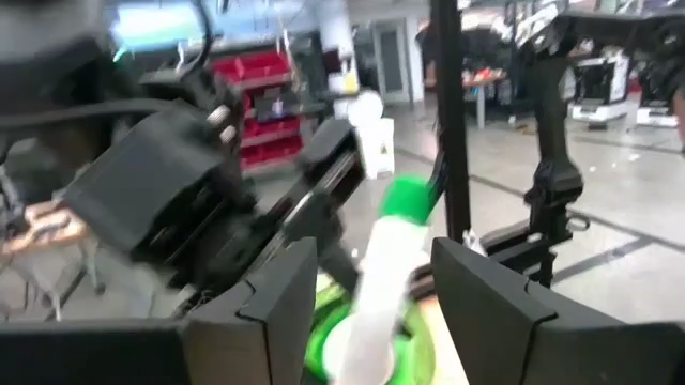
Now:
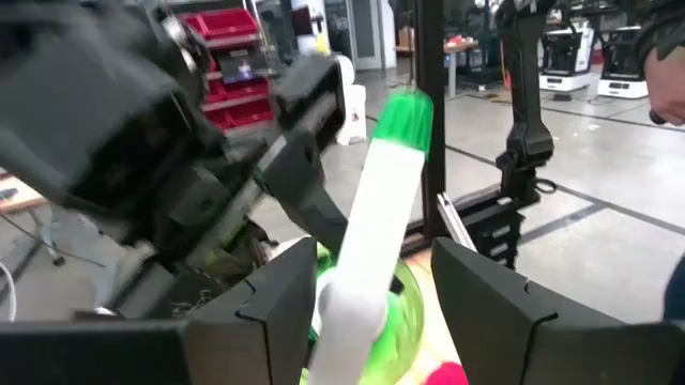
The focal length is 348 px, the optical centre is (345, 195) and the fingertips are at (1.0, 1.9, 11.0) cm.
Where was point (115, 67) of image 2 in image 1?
[171, 156]
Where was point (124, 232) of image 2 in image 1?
[172, 277]
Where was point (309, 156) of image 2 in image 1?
[328, 212]
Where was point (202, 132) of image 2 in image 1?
[236, 193]
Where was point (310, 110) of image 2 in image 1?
[329, 169]
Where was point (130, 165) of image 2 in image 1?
[177, 224]
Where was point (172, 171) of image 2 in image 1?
[210, 226]
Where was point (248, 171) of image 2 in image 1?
[275, 227]
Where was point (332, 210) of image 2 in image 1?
[347, 263]
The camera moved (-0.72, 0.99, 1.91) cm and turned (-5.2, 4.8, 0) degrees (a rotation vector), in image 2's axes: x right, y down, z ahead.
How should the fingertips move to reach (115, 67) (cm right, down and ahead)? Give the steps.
Match in image 1: (171, 156)
Lens distortion: small
Corrected for the turn = (171, 156) rotated by (5.2, -4.8, 0) degrees = (130, 121)
Shift in y = 121 - 67 = 54 px
Pixels from centre = 121 - 195 = -74 px
Depth = (focal length * move down - pixels from centre * move ahead) / shift = (348 * 0.99 - (-74) * 1.91) / 54 = (344.52 - (-141.34)) / 54 = 485.86 / 54 = 9.0 cm
Right of the camera = (x - centre x) * depth / focal length = (115 - 345) * 9.0 / 348 = -5.9 cm
Down from the camera = (y - centre y) * depth / focal length = (67 - 195) * 9.0 / 348 = -3.3 cm
Offset = (right, down, depth) - fingertips = (-5.9, -3.3, 9.0) - (1.0, 1.9, 11.0) = (-6.9, -5.2, -2.0) cm
If I closed now, would that point be between the fingertips? no
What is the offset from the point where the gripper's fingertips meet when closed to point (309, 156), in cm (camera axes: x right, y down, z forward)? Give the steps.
Match in image 1: (328, 212)
Lens distortion: small
Corrected for the turn = (328, 212) rotated by (5.2, -4.8, 0) degrees = (299, 180)
Shift in y = 180 - 156 = 24 px
Pixels from centre = 180 - 195 = -15 px
Depth = (focal length * move down - pixels from centre * move ahead) / shift = (348 * 0.99 - (-15) * 1.91) / 24 = (344.52 - (-28.65)) / 24 = 373.17 / 24 = 15.5 cm
Right of the camera = (x - centre x) * depth / focal length = (309 - 345) * 15.5 / 348 = -1.6 cm
Down from the camera = (y - centre y) * depth / focal length = (156 - 195) * 15.5 / 348 = -1.7 cm
Offset = (right, down, depth) - fingertips = (-1.6, -1.7, 15.5) - (1.0, 1.9, 11.0) = (-2.6, -3.6, 4.5) cm
If I closed now, would that point be between the fingertips? no
